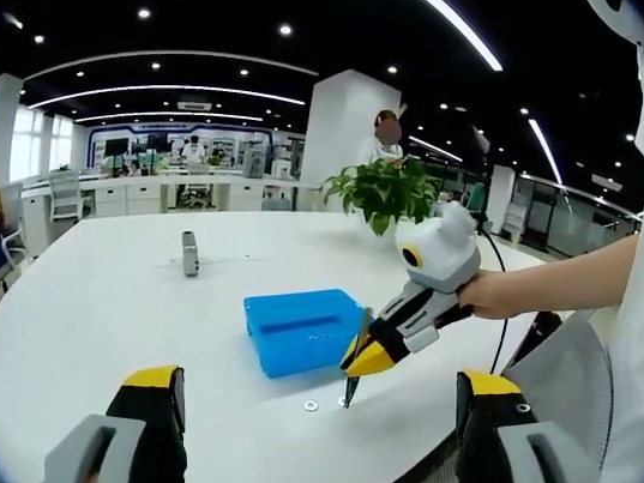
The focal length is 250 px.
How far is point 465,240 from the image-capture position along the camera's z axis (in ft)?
0.68

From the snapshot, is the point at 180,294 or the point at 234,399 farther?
the point at 180,294

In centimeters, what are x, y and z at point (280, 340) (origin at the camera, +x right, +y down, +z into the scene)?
(-6.0, 14.2, 33.8)

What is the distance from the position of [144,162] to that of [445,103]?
19.644ft

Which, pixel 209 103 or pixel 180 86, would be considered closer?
pixel 180 86

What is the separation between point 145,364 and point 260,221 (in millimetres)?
813

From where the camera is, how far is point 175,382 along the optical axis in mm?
76

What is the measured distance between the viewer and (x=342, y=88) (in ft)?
9.55

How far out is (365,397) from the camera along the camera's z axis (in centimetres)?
25.8

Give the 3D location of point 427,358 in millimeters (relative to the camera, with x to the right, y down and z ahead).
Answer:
(162, 179, 334)

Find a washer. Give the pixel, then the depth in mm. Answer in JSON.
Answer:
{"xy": [312, 404], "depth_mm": 241}

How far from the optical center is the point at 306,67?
3.20 meters

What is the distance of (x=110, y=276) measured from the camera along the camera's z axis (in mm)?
404

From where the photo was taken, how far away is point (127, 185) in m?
1.93

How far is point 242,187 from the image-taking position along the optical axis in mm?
2705

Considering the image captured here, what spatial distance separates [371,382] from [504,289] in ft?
0.65

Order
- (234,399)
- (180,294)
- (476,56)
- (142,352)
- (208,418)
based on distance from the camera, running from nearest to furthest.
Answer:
(208,418), (234,399), (142,352), (180,294), (476,56)

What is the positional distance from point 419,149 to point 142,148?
19.507 ft
